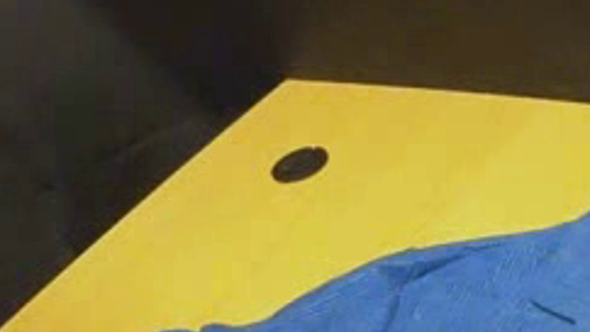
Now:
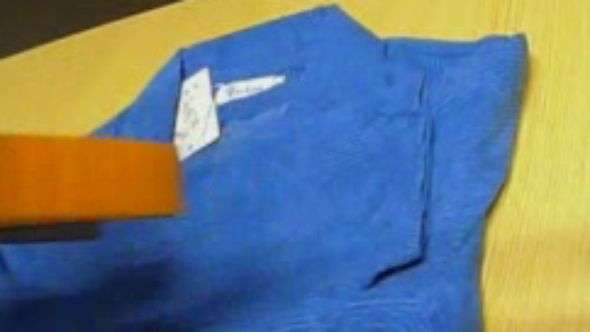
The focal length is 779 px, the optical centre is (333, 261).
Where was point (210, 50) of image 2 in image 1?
out of view
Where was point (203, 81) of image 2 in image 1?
out of view
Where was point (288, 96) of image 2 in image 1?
out of view
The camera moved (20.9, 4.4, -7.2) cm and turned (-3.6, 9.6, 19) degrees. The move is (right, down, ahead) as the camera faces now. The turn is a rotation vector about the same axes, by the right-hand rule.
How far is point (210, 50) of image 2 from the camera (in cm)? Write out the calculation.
Match in image 1: out of view, so can't triangulate
Estimated depth ≈ 57.5 cm
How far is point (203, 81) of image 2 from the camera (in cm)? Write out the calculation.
Match in image 1: out of view, so can't triangulate
Estimated depth ≈ 56.2 cm
